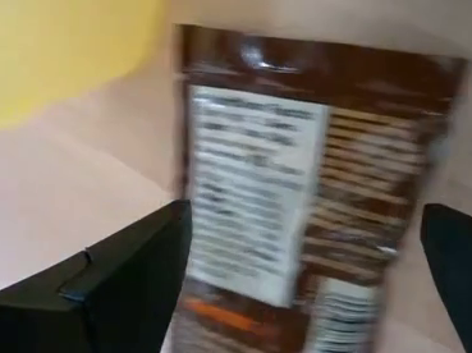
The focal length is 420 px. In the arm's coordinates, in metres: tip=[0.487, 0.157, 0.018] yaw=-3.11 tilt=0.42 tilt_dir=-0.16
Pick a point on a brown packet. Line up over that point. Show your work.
Brown packet: at (316, 125)
Spot straight below the gripper: (313, 210)
Error right in the picture ≈ 0.001 m
Error up in the picture ≈ 0.024 m
Picture right, in the arm's axes = (cos(yaw), sin(yaw)) = (cos(-3.11), sin(-3.11)) = (-1.000, -0.032)
Picture up, in the arm's axes = (-sin(yaw), cos(yaw)) = (0.032, -1.000)
Move = error right × picture right + error up × picture up = 0.001 × (-1.000, -0.032) + 0.024 × (0.032, -1.000) = (0.000, -0.024) m
New position = tip + move = (0.487, 0.157) + (0.000, -0.024) = (0.487, 0.133) m
Distance to move = √(0.000² + (-0.024)²) = 0.024 m
Lined up to begin with (within 0.02 m)? 0.024 ≥ 0.02, so no
